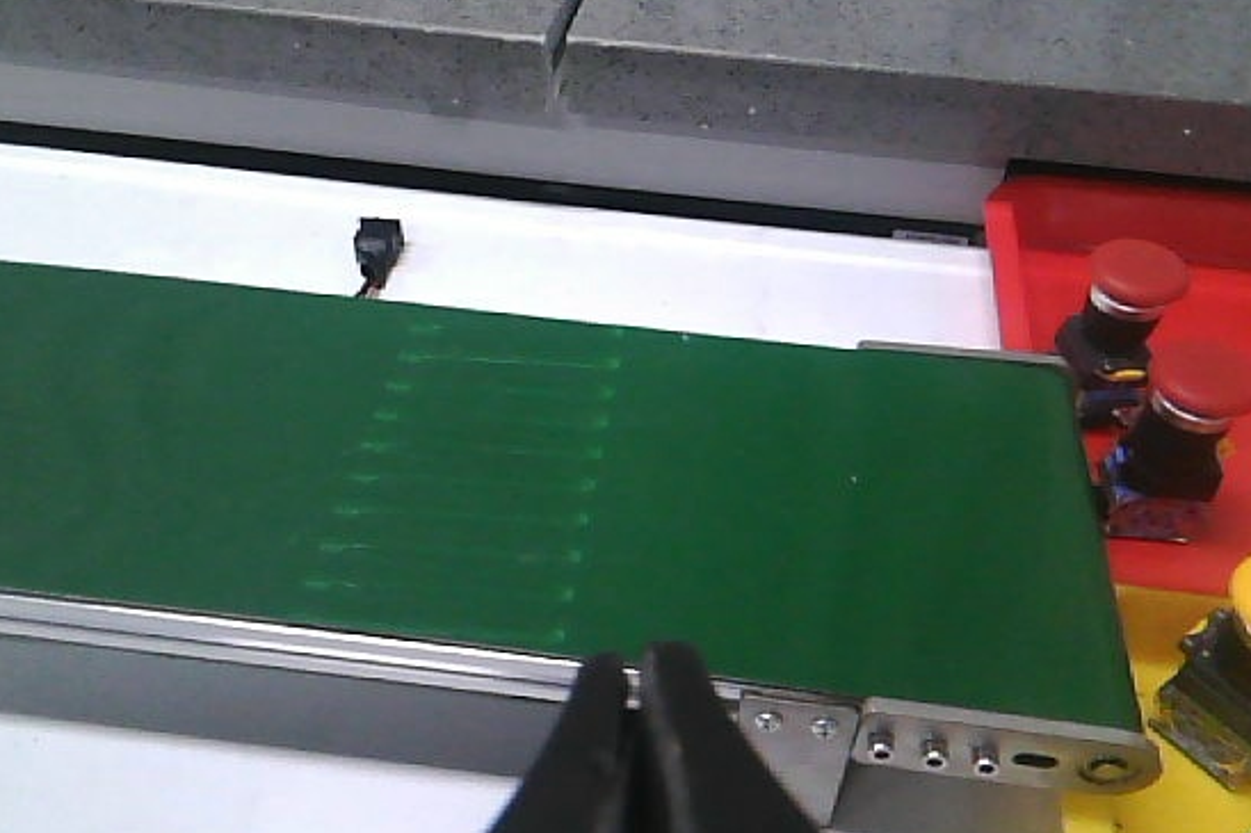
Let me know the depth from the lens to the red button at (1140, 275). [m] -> 0.434 m.
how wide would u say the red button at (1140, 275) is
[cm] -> Probably around 3.5 cm.
